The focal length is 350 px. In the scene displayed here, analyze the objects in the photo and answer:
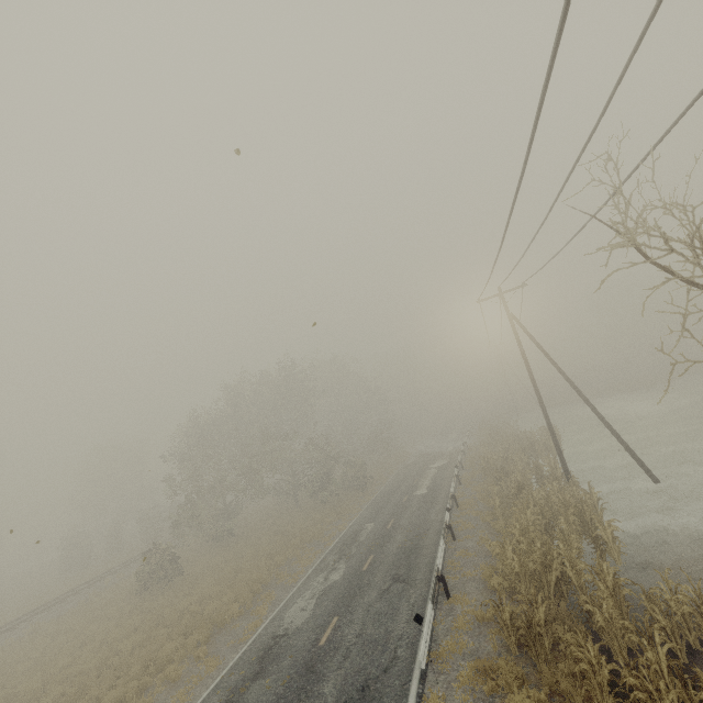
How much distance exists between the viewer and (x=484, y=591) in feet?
42.3

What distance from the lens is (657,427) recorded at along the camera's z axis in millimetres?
28578

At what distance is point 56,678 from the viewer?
15367 millimetres

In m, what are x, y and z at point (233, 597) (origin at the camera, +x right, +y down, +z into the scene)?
(-6.19, 12.87, 18.42)

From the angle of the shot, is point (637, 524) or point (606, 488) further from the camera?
point (606, 488)

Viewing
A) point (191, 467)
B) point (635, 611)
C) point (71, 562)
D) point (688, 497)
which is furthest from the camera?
point (71, 562)

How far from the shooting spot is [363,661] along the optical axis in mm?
10750

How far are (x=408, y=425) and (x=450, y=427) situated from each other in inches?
453

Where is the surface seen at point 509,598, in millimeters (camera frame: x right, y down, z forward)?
(5434, 8501, 12117)

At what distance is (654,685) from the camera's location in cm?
651

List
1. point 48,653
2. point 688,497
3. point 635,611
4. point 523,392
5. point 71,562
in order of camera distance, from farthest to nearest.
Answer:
point 523,392
point 71,562
point 48,653
point 688,497
point 635,611

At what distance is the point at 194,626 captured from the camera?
54.9 ft

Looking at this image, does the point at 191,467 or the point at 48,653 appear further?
the point at 191,467

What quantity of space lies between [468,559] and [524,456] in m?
12.2

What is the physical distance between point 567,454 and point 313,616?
24.2 metres

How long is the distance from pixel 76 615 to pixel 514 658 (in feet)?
92.6

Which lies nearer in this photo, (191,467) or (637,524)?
(637,524)

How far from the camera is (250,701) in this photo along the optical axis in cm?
1048
